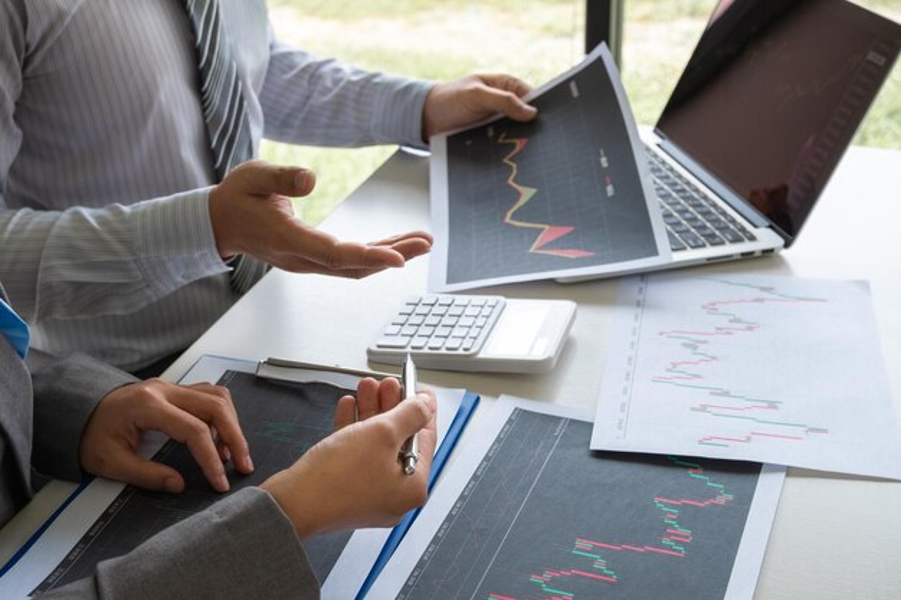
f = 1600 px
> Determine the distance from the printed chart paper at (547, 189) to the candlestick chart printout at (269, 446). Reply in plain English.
roughly 39 centimetres
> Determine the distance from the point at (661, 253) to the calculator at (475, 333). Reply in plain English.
roughly 17 centimetres
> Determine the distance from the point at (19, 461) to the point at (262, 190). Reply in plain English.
roughly 27 centimetres
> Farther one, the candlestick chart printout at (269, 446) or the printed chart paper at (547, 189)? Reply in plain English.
The printed chart paper, I'd say.
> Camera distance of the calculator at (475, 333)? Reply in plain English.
119 centimetres from the camera.
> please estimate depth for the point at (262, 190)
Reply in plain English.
Close to 120 centimetres.
